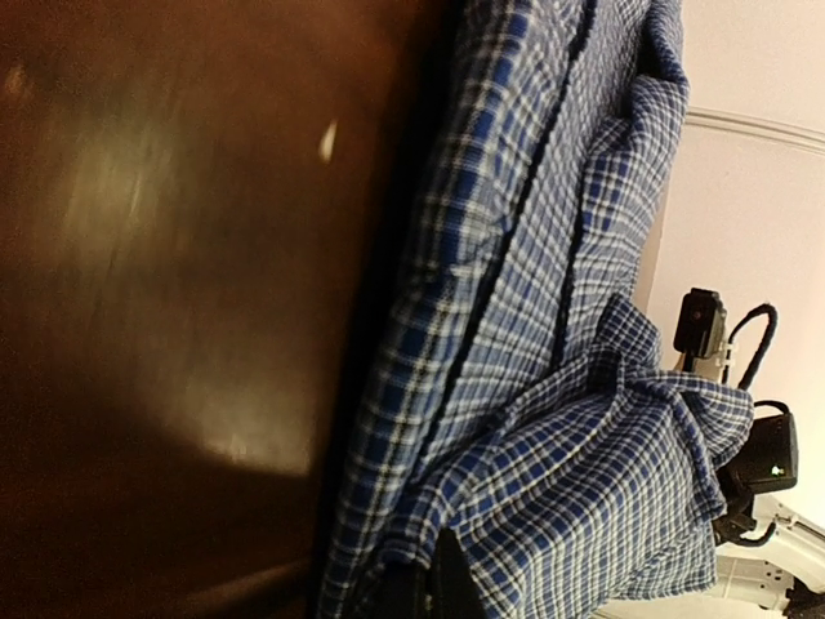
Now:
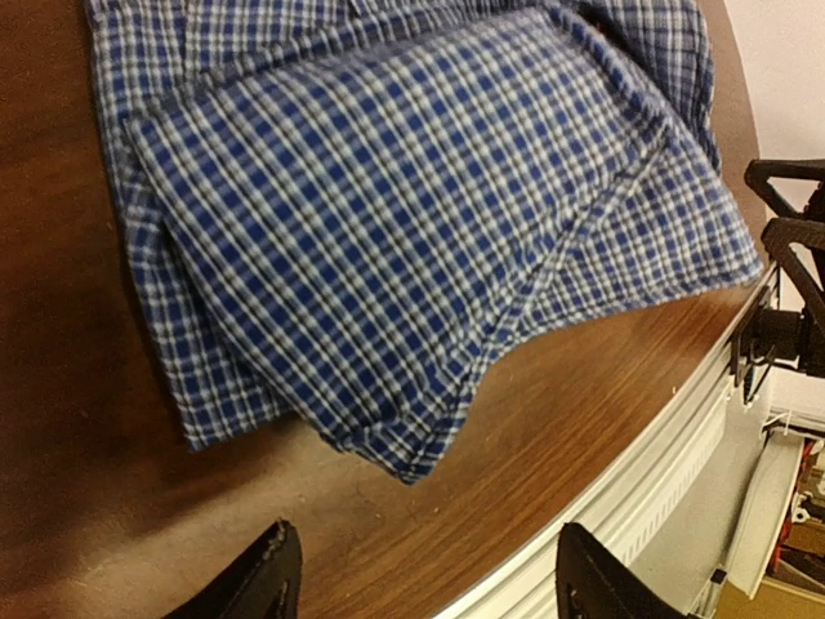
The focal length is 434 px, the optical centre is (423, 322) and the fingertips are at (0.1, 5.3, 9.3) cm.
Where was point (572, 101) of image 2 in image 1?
[673, 501]
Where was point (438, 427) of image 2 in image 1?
out of view
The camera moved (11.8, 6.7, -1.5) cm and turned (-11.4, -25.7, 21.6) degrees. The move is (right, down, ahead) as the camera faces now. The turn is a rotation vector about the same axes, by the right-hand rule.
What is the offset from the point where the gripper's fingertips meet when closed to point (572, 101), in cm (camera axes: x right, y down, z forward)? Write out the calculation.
In image 1: (673, 501)
Lens distortion: too large to triangulate
Depth by eye ≈ 10.0 cm
Right of the camera ≈ 4.0 cm
Down from the camera ≈ -5.8 cm
Offset = (right, down, depth) - fingertips = (4.0, -5.8, 10.0) - (0.1, 5.3, 9.3) = (3.9, -11.1, 0.7) cm
Would closing now pinch that exact spot? no
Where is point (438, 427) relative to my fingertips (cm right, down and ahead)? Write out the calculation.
In image 1: out of view, so can't triangulate
Depth by eye ≈ 11.2 cm
Right of the camera = (x - centre x) × depth / focal length = (438 - 423) × 11.2 / 434 = 0.4 cm
Down from the camera = (y - centre y) × depth / focal length = (427 - 322) × 11.2 / 434 = 2.7 cm
Offset = (right, down, depth) - fingertips = (0.4, 2.7, 11.2) - (0.1, 5.3, 9.3) = (0.3, -2.6, 1.9) cm
Would closing now pinch that exact spot? no
